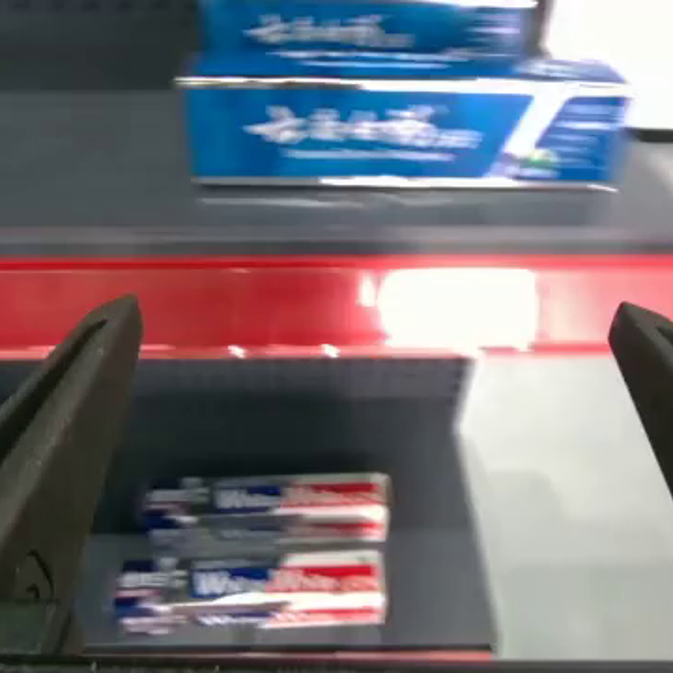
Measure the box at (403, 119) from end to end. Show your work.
Actual size: about 17.2 cm
Endpoints: (187, 119), (623, 119)
Size in the image = 623 - 187 = 436 px
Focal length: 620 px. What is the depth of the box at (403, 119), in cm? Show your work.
Depth = focal length * actual size / size in the image = 620 * 17.2 / 436 = 24.5 cm
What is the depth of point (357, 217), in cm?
23.3
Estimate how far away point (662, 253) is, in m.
0.237
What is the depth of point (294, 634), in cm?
53.4
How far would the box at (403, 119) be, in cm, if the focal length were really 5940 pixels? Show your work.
Depth = focal length * actual size / size in the image = 5940 * 17.2 / 436 = 234.3 cm
